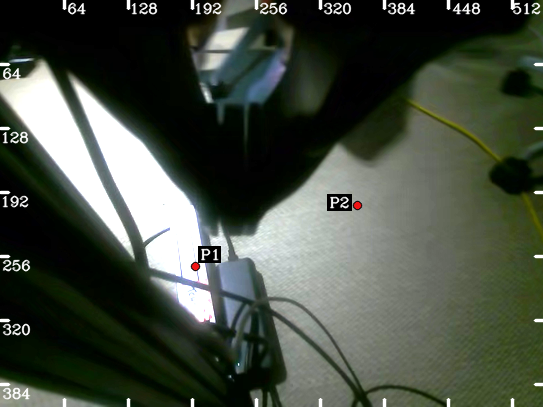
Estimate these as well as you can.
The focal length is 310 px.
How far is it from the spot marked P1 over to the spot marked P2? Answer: 41.4 cm
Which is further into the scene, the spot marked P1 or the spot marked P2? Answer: the spot marked P2
